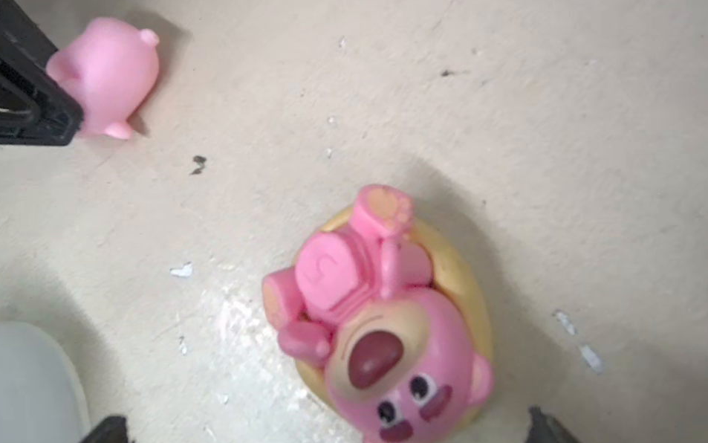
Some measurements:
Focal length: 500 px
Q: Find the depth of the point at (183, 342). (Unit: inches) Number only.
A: 6.9
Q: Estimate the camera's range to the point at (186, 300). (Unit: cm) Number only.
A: 17.8
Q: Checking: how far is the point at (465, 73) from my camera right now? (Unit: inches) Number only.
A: 6.1
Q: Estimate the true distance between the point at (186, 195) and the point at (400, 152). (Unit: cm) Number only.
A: 8.1
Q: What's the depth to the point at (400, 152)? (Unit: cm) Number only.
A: 15.9
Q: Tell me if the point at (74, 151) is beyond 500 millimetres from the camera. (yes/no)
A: no
